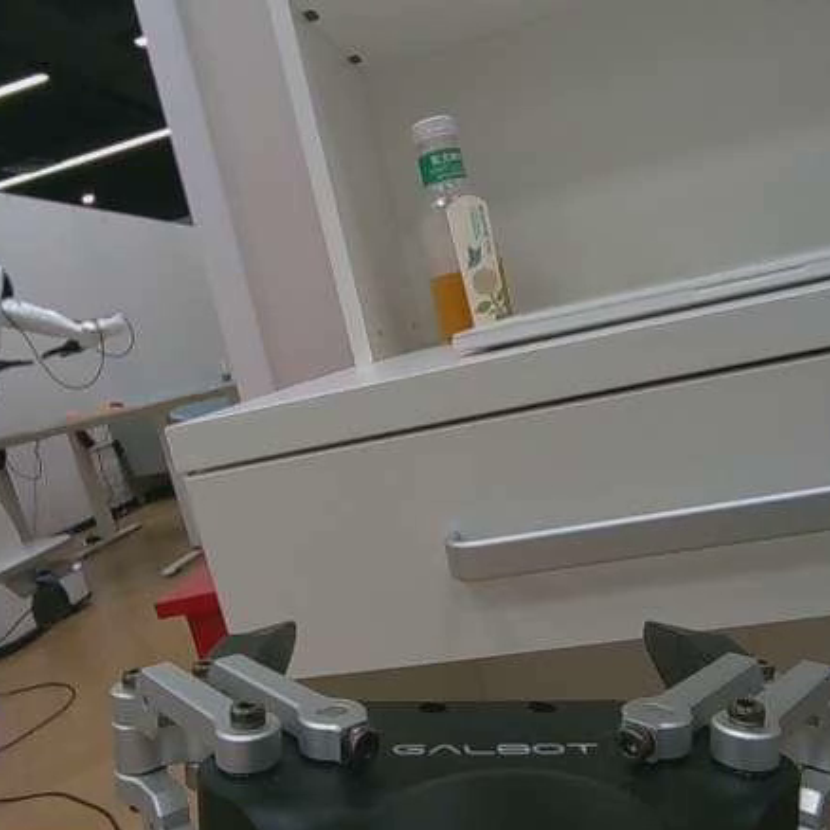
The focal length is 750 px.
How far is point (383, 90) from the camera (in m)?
0.855
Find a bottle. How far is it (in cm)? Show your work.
Location: (470, 288)
Opposite edges: (422, 231), (489, 219)
Size in the image = sqrt((489 - 422)**2 + (231 - 219)**2) = 68 px
Physical size ~ 6.1 cm
Distance from the camera = focal length * physical size / size in the image = 750 * 6.1 / 68 = 67.3 cm
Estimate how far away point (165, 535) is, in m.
3.932
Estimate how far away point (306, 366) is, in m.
0.952
